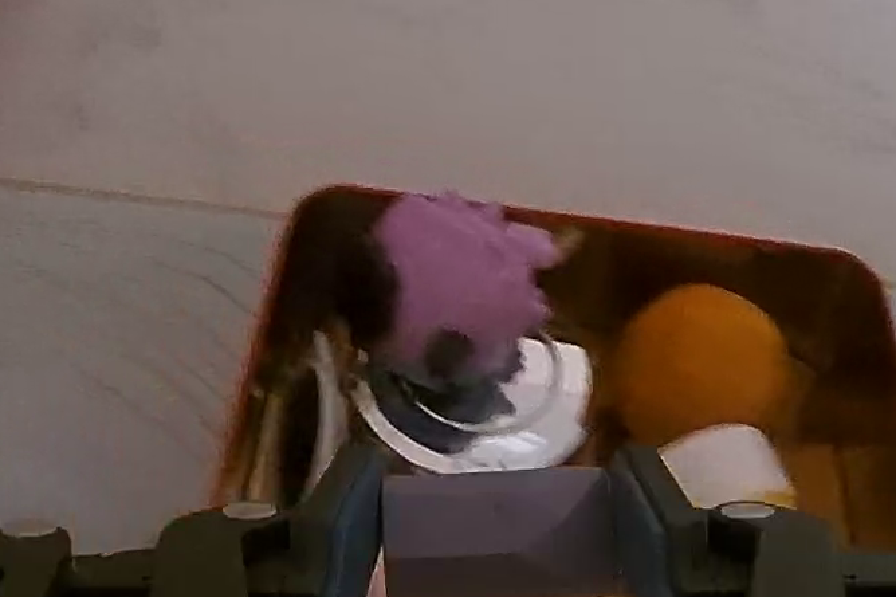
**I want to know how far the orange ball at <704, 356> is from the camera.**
0.273 m

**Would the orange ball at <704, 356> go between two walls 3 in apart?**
yes

